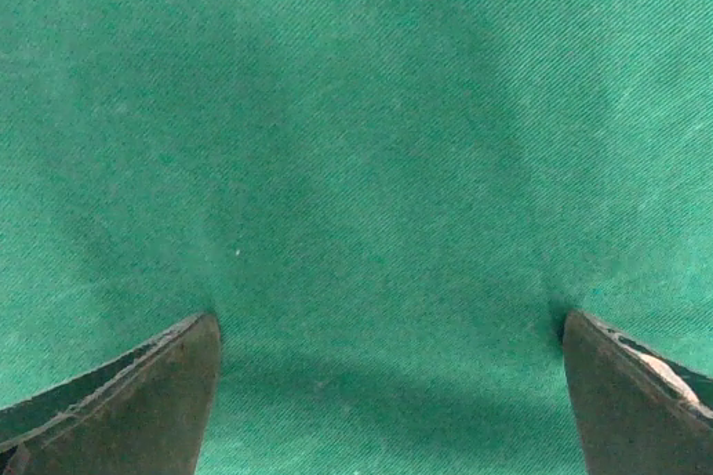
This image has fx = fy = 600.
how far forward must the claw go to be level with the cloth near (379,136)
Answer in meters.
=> 0.021
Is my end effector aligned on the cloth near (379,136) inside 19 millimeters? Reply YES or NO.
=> NO
